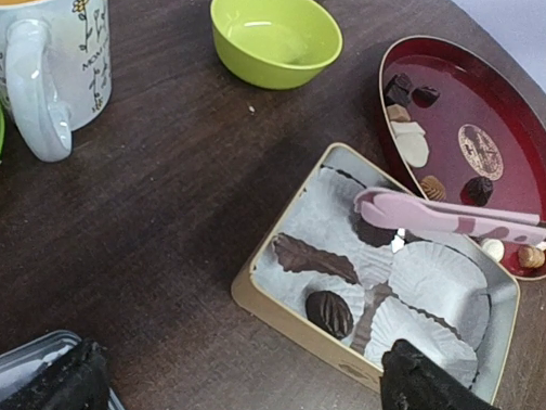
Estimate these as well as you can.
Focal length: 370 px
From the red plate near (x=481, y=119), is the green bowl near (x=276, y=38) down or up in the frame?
up
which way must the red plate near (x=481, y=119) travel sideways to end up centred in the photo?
left
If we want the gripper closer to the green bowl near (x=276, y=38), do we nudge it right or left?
right
